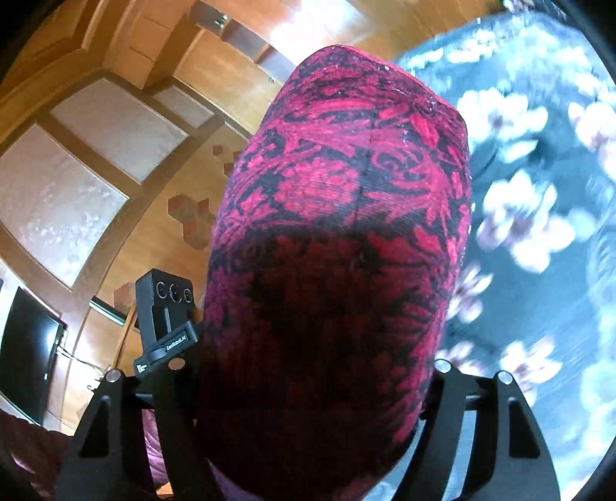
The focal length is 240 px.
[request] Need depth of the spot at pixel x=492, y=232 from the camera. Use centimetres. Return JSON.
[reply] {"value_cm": 17.8}
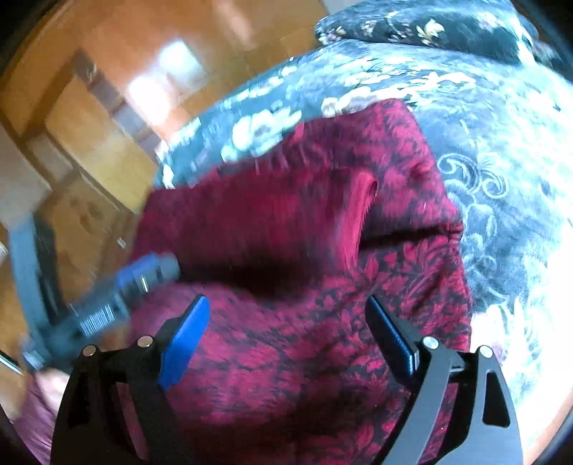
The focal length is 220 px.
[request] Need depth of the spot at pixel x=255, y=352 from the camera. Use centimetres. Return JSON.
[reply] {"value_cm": 14.2}
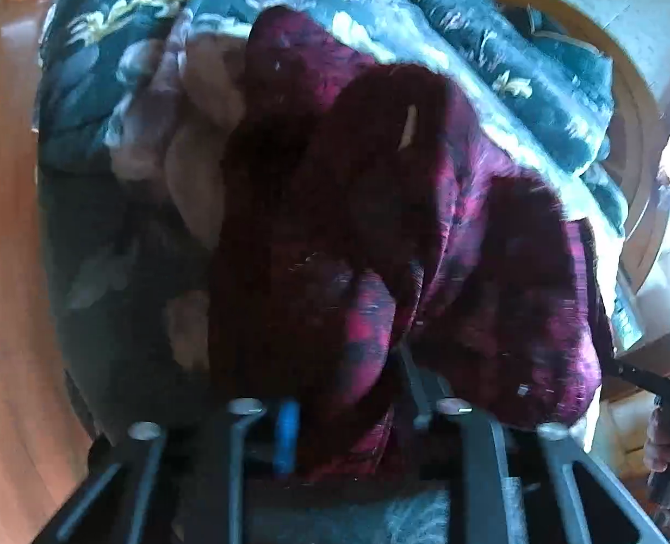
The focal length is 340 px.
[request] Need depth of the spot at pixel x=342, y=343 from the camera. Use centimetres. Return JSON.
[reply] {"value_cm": 9.6}
